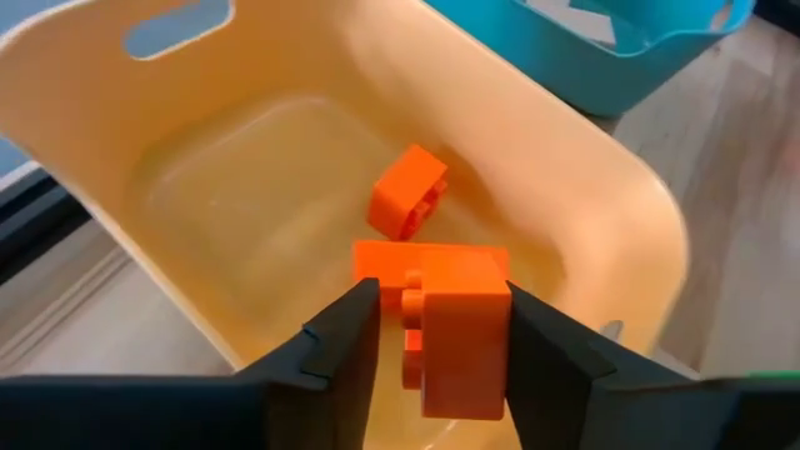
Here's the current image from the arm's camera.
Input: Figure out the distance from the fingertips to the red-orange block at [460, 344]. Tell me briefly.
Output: Close to 0.024 metres.
